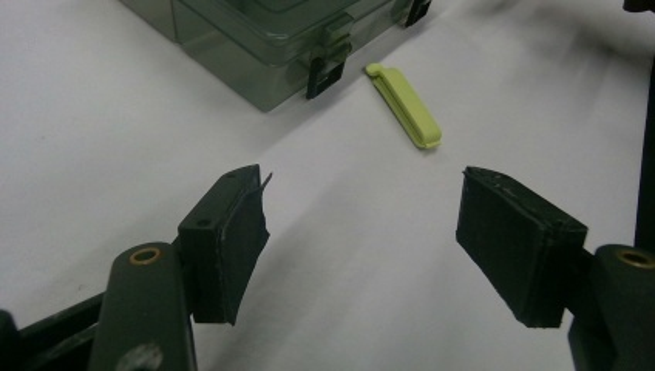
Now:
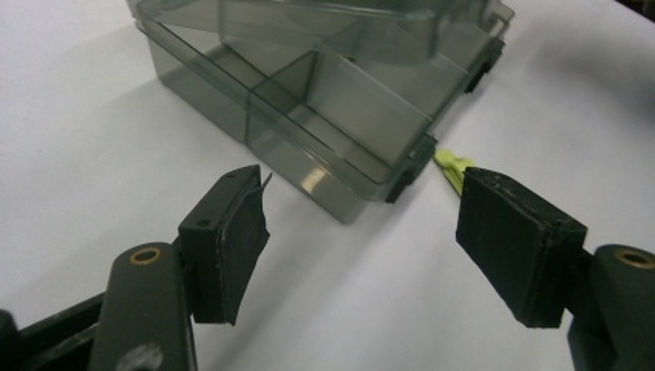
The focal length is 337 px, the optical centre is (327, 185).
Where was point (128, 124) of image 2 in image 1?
[64, 18]
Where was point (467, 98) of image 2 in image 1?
[407, 32]
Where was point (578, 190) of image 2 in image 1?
[510, 113]
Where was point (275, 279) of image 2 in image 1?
[190, 148]
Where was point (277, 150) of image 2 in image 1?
[199, 37]
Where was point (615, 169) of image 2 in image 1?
[551, 100]
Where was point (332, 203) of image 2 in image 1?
[251, 88]
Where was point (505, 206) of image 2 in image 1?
on the gripper
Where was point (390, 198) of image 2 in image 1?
[310, 90]
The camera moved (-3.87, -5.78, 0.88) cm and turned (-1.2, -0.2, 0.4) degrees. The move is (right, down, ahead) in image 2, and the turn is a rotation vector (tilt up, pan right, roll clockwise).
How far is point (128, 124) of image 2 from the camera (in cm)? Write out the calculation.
Match in image 1: (64, 18)
Lens distortion: small
Without the rotation = (64, 18) rotated by (1.2, 0.2, -0.4) degrees = (62, 11)
Disparity in y = 11 - 124 = -113 px
Pixels from centre = 11 - 185 = -174 px
Depth = (focal length * move down - pixels from centre * move ahead) / disparity = (337 * (-5.78) - (-174) * 0.88) / (-113) = (-1947.86 - (-153.12)) / (-113) = -1794.74 / (-113) = 15.9 cm
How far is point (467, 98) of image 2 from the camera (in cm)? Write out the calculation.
Match in image 1: (407, 32)
Lens distortion: small
Without the rotation = (407, 32) rotated by (1.2, 0.2, -0.4) degrees = (408, 23)
Disparity in y = 23 - 98 = -75 px
Pixels from centre = 23 - 185 = -162 px
Depth = (focal length * move down - pixels from centre * move ahead) / disparity = (337 * (-5.78) - (-162) * 0.88) / (-75) = (-1947.86 - (-142.56)) / (-75) = -1805.3 / (-75) = 24.1 cm
